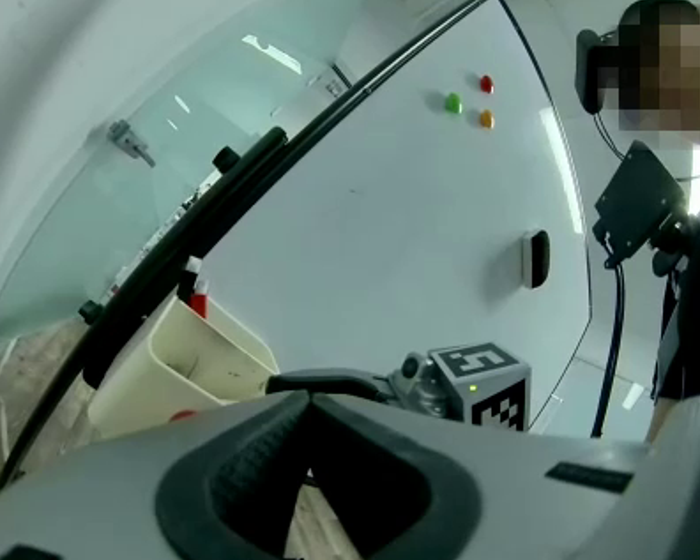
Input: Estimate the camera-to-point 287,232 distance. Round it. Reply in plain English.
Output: Estimated at 0.26 m.
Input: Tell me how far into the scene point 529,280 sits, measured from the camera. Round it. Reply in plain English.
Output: The depth is 0.48 m.
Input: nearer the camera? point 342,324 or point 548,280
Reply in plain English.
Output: Point 342,324 is nearer.
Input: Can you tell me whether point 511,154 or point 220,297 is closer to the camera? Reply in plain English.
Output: Point 220,297, by the look of it.
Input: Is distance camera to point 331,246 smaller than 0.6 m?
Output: Yes.
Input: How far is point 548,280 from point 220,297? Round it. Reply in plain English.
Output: Estimated: 0.68 m.
